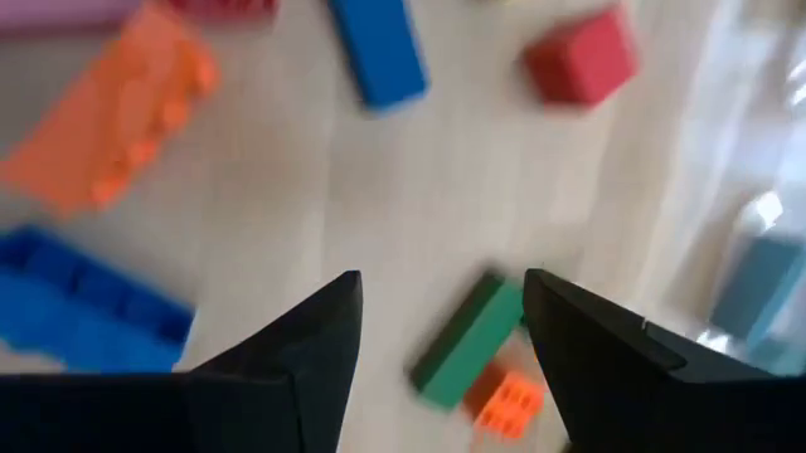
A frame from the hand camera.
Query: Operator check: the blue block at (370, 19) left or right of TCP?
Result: left
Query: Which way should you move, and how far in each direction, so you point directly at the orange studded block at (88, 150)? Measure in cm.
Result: 9.9 centimeters left and 3.5 centimeters up
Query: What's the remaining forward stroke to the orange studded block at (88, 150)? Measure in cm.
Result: 1.9 centimeters
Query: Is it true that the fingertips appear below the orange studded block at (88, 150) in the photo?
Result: yes
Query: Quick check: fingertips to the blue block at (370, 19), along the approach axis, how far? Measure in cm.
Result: 6.6 centimeters
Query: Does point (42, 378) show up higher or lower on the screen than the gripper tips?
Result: lower
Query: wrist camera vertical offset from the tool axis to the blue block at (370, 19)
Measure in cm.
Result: 7.4 centimeters up
